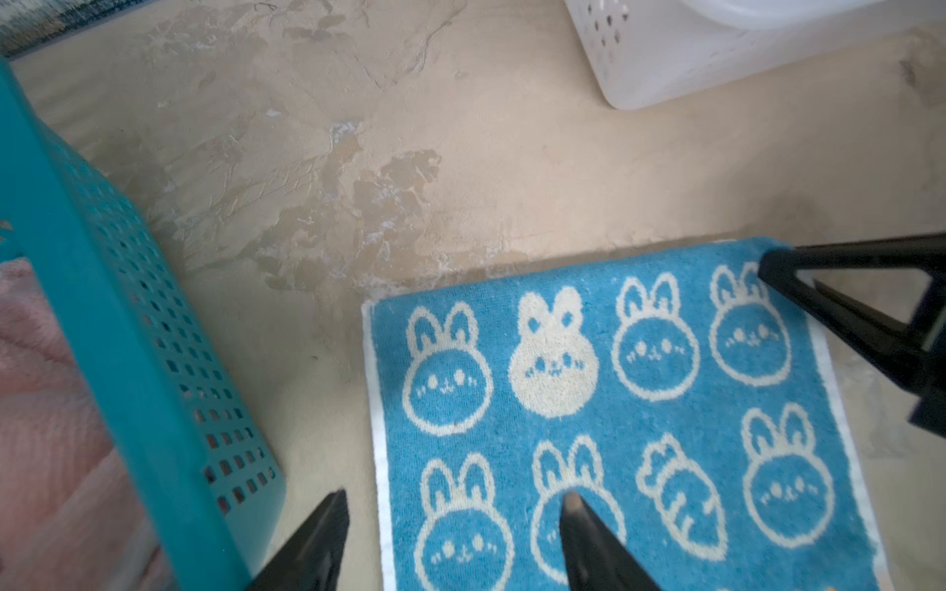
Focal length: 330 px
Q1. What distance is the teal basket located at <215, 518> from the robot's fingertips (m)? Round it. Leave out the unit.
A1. 0.06

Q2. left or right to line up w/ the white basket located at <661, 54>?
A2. right

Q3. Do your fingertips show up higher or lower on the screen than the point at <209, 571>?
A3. Higher

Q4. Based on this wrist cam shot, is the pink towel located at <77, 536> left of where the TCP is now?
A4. Yes

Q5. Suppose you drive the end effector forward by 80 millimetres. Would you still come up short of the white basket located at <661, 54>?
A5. Yes

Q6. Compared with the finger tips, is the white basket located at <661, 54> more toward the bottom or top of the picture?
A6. Top

